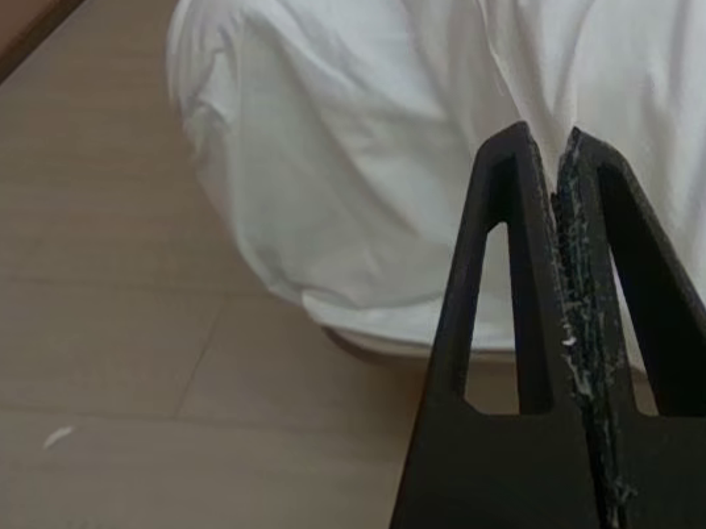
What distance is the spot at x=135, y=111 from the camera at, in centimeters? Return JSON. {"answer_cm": 149.4}
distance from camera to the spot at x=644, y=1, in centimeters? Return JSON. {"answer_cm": 39.9}
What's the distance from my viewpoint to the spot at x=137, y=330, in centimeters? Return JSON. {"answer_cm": 111.2}
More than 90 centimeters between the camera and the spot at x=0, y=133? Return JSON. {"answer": true}
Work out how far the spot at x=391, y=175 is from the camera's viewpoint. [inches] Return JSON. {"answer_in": 22.0}
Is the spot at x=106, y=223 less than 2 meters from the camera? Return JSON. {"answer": true}
